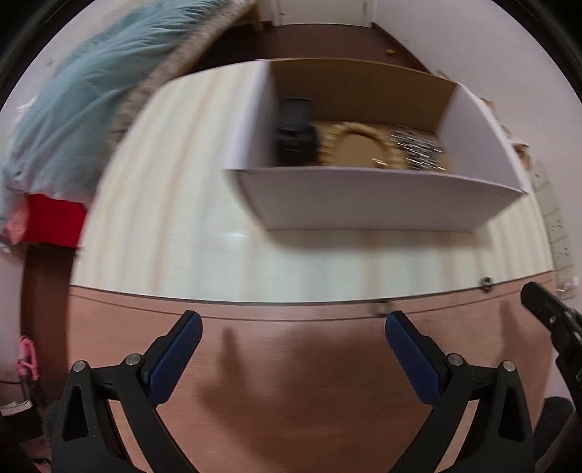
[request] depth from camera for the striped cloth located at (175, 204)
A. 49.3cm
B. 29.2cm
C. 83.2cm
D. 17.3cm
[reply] D
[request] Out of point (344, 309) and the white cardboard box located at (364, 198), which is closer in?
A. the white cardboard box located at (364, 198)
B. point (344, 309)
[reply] A
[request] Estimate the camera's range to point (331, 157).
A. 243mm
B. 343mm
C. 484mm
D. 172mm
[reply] D
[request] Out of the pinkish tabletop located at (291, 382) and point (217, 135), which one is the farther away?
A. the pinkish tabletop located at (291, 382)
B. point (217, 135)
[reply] B
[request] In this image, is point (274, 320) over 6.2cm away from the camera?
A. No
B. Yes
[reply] B
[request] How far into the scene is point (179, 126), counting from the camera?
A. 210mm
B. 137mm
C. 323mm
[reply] A
